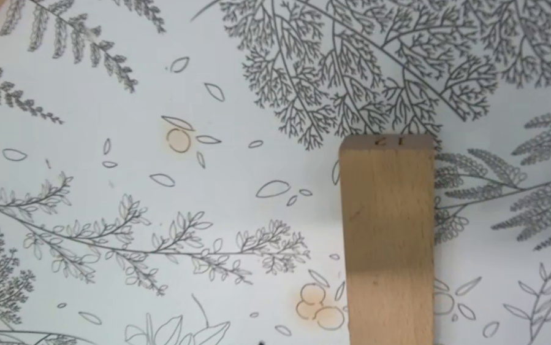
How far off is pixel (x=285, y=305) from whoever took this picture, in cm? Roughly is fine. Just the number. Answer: 14
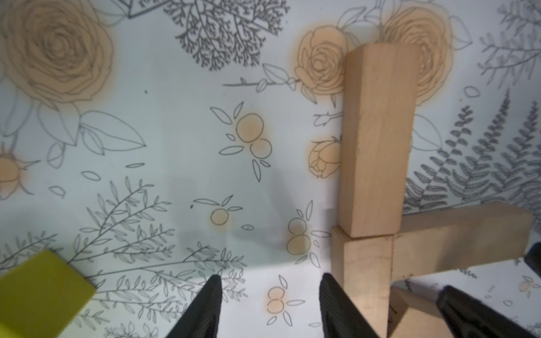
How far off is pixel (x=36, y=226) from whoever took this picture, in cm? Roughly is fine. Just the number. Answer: 9
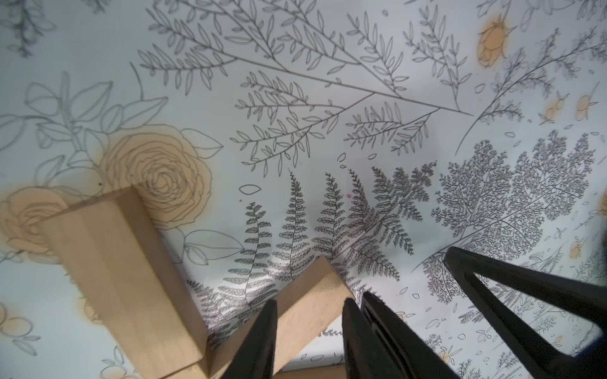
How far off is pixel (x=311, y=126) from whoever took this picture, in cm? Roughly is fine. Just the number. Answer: 10
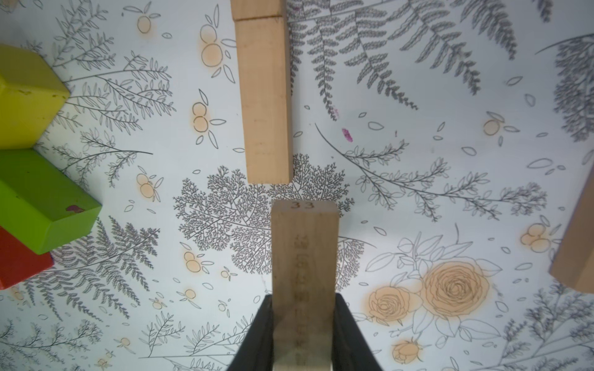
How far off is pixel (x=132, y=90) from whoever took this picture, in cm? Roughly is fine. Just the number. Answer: 13
